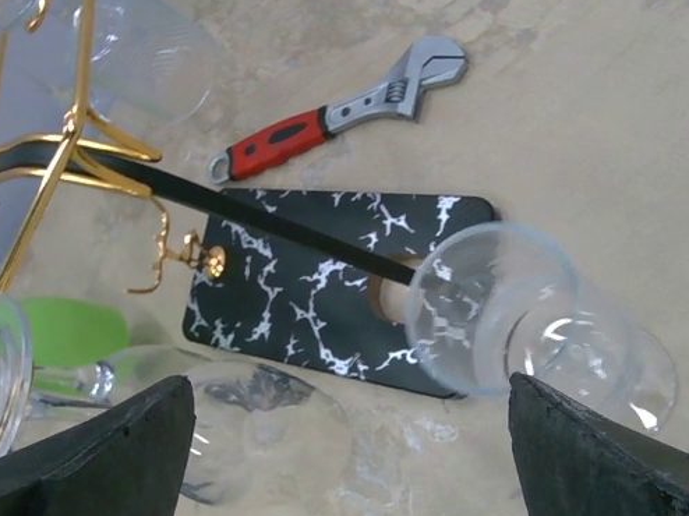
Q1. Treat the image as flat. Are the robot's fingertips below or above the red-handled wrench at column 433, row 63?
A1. below

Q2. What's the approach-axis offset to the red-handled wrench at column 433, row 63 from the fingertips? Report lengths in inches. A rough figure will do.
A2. 14 in

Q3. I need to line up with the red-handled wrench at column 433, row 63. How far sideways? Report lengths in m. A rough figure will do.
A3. 0.06 m right

